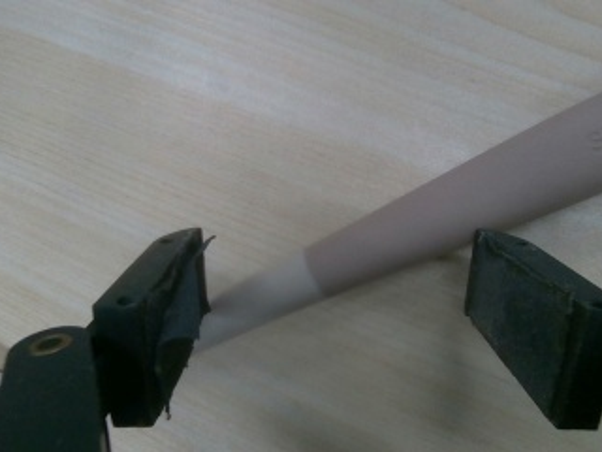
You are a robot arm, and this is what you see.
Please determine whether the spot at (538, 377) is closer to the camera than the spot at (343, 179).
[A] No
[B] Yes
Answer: B
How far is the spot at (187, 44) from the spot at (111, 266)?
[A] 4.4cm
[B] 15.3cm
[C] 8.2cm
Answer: C
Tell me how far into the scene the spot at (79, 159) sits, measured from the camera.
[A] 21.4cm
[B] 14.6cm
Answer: B
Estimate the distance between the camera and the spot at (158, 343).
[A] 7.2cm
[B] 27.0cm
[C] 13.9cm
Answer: A
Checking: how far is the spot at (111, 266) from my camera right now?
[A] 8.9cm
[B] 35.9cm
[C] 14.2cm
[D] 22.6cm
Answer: C
